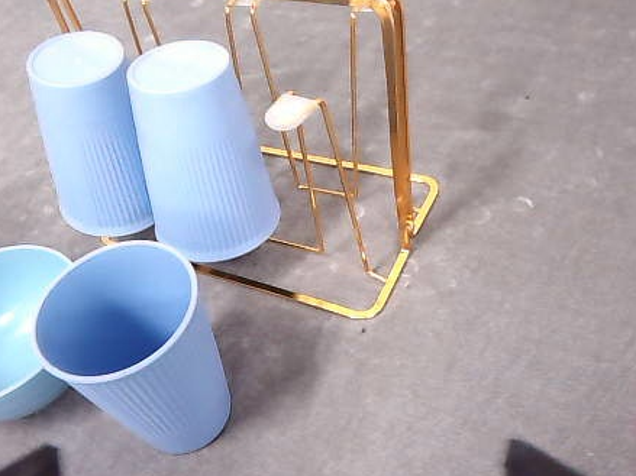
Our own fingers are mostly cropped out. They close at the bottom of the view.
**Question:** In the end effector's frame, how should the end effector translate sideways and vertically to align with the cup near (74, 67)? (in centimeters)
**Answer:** In the gripper frame, pointing the fingers straight at the cup near (74, 67) calls for a shift of 11.8 cm to the left and 6.5 cm up.

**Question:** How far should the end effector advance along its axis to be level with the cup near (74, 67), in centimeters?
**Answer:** Depth-wise, along the approach, the cup near (74, 67) lies in front of the fingers by 29.6 cm.

